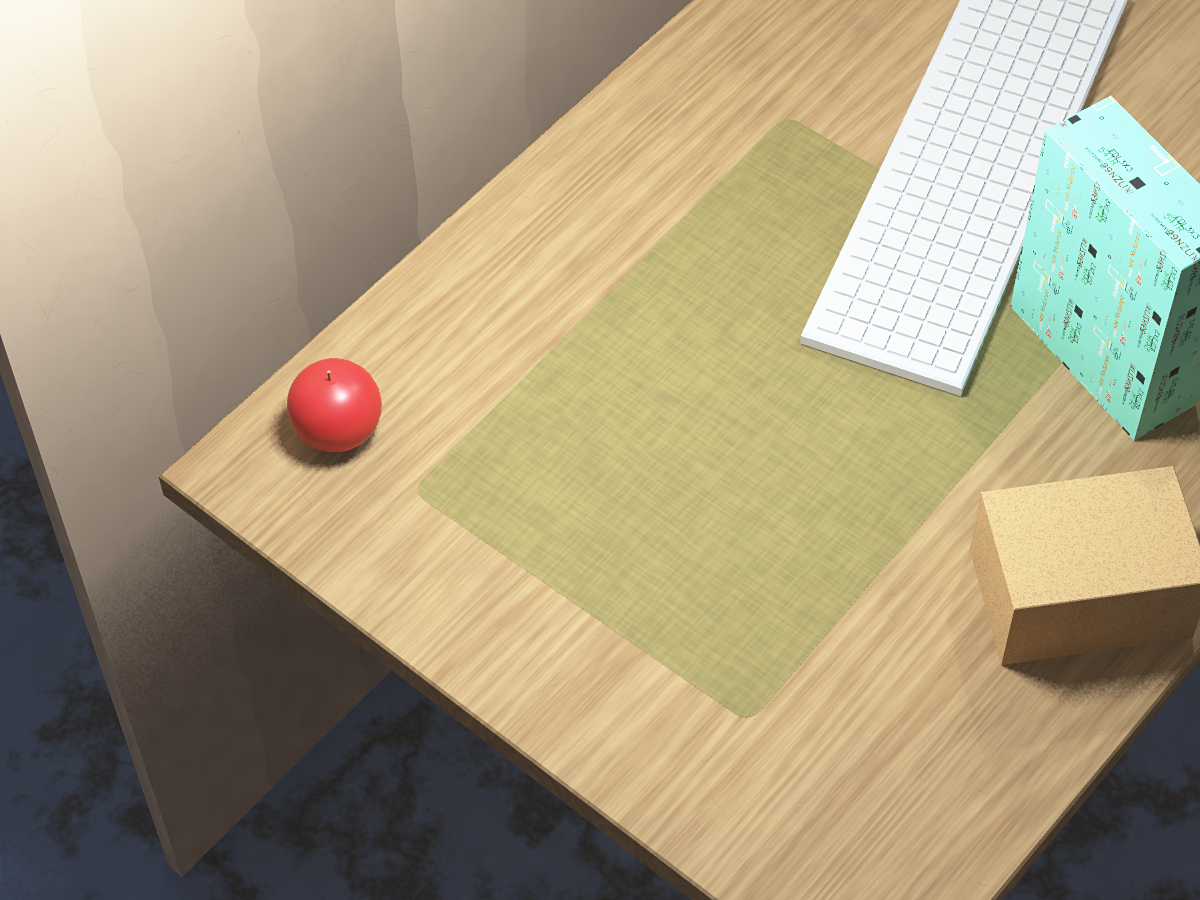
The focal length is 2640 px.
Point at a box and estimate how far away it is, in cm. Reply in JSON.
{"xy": [1087, 565], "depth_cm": 183.1}
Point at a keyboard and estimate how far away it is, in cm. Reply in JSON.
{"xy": [959, 188], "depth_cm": 210.4}
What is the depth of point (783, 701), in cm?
186.3
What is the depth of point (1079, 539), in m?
1.843
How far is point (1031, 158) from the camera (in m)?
2.117
